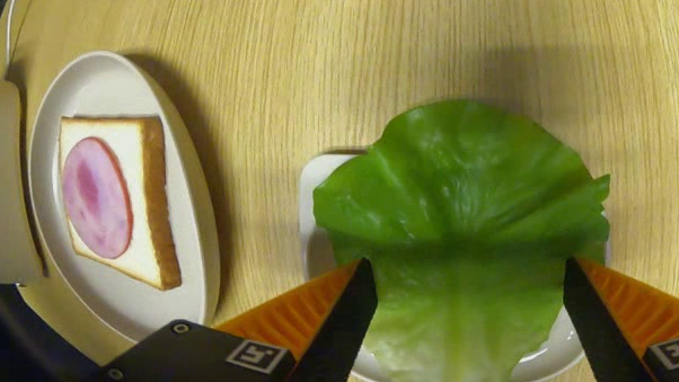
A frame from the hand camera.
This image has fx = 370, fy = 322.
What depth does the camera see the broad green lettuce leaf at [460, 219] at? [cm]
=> Approximately 13.8 centimeters.
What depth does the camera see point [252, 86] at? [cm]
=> Approximately 19.1 centimeters.
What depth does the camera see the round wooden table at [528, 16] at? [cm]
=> Approximately 14.7 centimeters.
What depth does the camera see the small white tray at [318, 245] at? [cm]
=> Approximately 18.0 centimeters.
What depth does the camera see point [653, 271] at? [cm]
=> Approximately 14.0 centimeters.
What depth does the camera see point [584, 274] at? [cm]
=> Approximately 11.4 centimeters.
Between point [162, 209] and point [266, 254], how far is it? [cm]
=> Approximately 6.7 centimeters.
